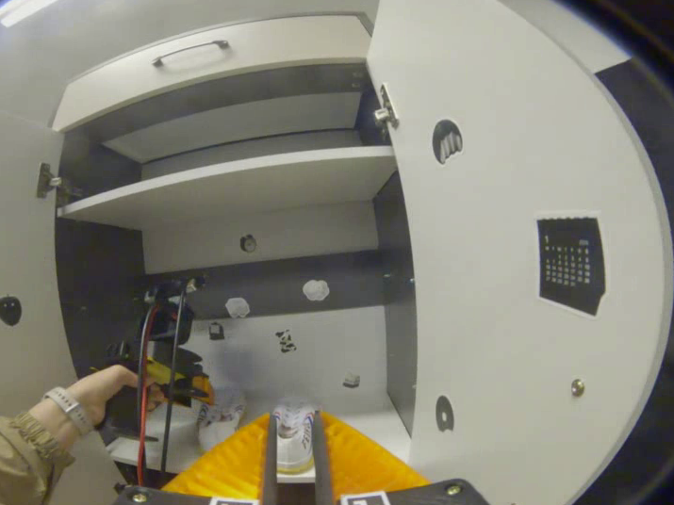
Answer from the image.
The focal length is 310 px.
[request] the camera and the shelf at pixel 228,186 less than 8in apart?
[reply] No
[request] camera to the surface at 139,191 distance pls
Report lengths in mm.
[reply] Approx. 326mm
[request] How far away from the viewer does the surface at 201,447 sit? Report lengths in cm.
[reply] Approx. 34.5cm
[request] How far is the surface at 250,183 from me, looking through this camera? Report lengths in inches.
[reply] Approx. 15.2in
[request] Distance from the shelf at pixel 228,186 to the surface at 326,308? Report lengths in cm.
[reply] Approx. 31.9cm
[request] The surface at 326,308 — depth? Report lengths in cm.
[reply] Approx. 56.8cm
